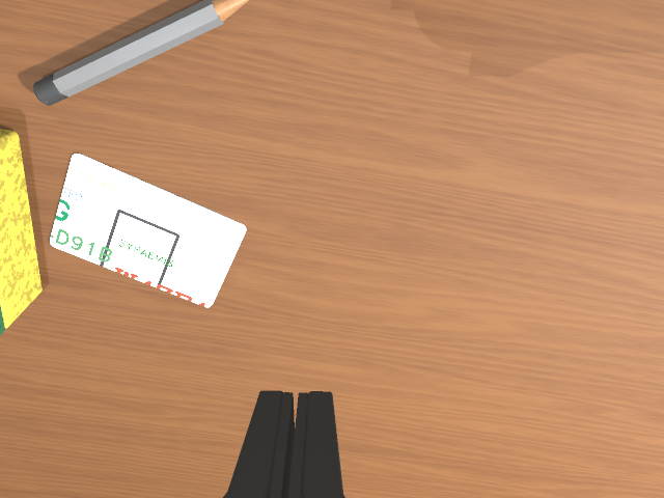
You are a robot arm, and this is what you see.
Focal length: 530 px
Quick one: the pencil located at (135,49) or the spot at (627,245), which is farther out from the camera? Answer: The spot at (627,245)
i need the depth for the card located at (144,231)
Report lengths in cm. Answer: 25.8 centimetres
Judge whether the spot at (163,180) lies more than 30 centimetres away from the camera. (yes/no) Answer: No
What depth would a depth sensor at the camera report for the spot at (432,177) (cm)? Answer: 24.4 centimetres
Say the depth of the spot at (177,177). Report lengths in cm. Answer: 24.6 centimetres
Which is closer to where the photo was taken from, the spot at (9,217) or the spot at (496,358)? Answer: The spot at (9,217)
